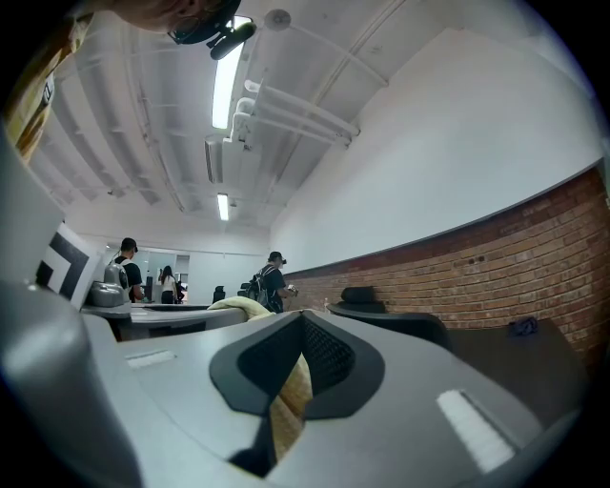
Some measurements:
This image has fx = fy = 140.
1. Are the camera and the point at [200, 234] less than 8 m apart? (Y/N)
Y.
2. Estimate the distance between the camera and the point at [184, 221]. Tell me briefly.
About 3.66 m.
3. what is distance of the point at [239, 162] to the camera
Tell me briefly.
Looks like 1.73 m.
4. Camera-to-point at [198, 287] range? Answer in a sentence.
It's about 3.40 m away.
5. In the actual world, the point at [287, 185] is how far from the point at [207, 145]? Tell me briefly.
Around 1.67 m.
